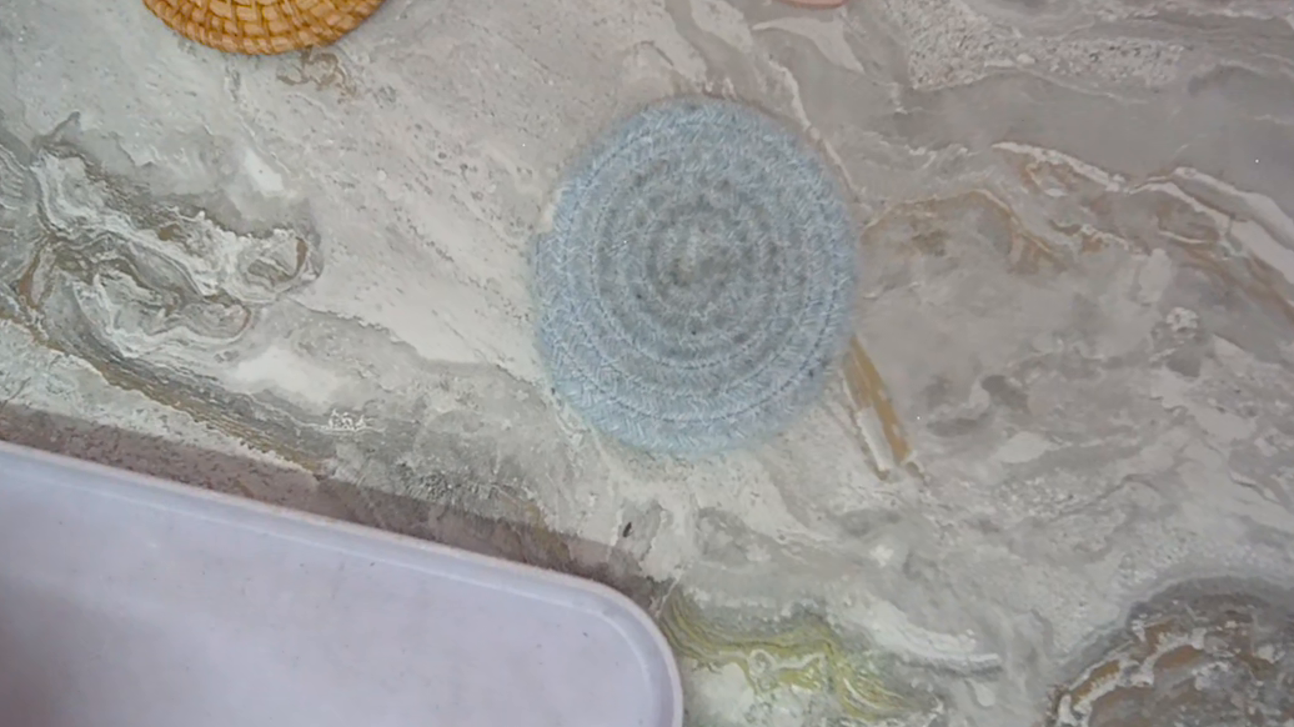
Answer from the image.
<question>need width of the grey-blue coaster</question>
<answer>Roughly 10.2 cm.</answer>
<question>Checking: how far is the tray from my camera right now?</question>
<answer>That's 26.2 cm.</answer>
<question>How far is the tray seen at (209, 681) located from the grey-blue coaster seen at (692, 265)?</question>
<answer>Around 19.5 cm, point to point.</answer>
